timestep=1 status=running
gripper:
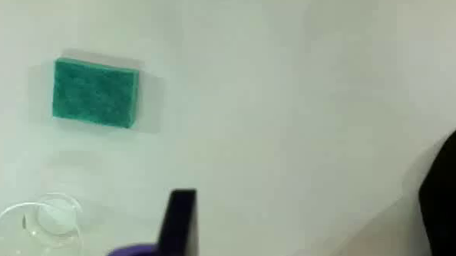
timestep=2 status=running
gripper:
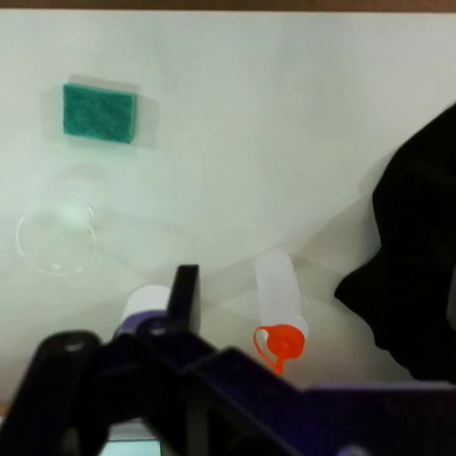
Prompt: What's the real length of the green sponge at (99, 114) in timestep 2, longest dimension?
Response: 8.8cm

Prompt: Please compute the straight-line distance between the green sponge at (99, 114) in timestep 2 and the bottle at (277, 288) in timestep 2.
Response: 30.0cm

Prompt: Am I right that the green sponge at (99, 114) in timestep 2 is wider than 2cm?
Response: yes

